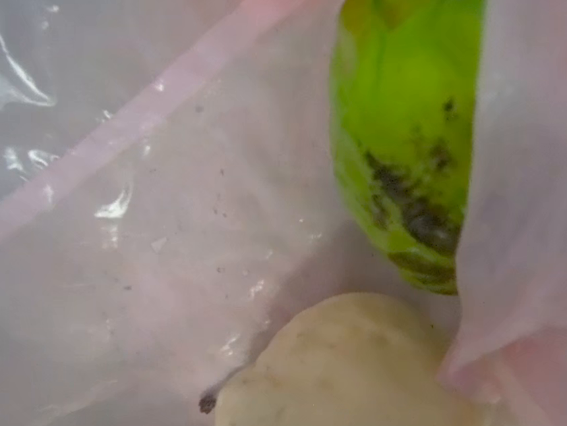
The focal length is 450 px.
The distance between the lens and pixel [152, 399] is 17.7 cm.
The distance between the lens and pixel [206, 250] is 16.3 cm.
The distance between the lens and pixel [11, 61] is 17.7 cm.
